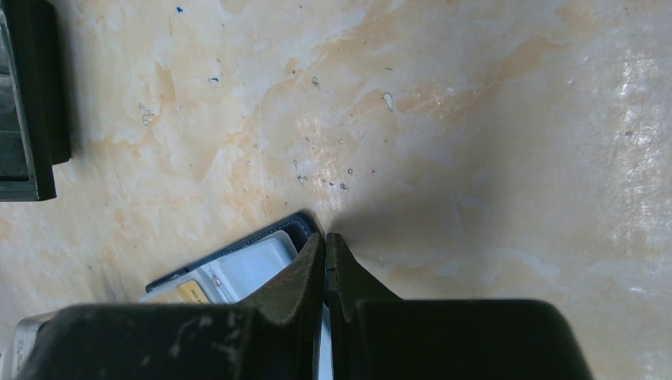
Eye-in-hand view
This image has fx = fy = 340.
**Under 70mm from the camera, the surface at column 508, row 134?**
No

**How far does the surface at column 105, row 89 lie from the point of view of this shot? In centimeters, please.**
19.6cm or so.

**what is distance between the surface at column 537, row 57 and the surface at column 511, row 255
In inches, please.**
2.5in

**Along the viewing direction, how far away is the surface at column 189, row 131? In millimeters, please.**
Somewhere near 174mm.

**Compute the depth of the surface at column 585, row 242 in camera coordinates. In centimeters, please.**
It's roughly 10.7cm from the lens.

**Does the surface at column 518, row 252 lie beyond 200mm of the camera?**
No

